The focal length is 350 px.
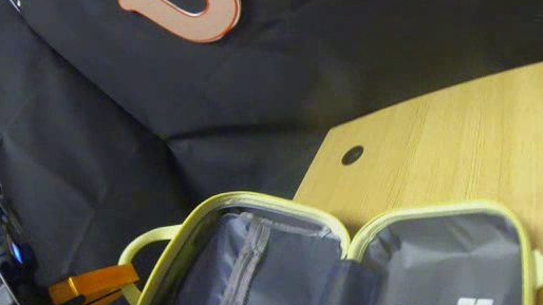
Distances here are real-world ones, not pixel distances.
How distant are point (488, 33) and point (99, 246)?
110.6 centimetres

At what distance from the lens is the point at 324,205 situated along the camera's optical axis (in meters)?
0.621

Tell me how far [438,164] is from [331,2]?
0.345m

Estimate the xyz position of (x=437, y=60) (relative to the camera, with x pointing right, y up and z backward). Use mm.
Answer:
(276, 196, -536)

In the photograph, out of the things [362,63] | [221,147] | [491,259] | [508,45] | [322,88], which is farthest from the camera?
[221,147]

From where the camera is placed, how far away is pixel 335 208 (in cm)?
59.1

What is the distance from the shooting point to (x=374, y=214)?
1.634ft

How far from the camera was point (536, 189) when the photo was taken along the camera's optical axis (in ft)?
0.989

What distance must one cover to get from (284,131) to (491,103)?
1.585ft

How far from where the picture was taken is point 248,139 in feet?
2.811

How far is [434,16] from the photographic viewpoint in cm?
46.0

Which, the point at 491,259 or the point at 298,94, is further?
the point at 298,94

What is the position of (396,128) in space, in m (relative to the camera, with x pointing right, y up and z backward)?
(0.235, 0.057, -0.622)

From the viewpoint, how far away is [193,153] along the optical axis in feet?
2.952

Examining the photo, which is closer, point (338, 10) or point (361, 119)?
point (338, 10)

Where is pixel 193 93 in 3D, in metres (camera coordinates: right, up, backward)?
(-0.187, 0.157, -0.779)

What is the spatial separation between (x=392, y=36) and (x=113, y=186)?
32.90 inches

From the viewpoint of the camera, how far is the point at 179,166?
3.056 ft

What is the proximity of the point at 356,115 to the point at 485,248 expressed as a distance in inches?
19.51

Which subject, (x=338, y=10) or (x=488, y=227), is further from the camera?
(x=338, y=10)

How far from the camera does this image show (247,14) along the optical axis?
0.583m

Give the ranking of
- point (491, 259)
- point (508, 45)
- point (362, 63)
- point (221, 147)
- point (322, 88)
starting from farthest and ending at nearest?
point (221, 147) → point (322, 88) → point (362, 63) → point (508, 45) → point (491, 259)

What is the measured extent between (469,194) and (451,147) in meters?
0.118
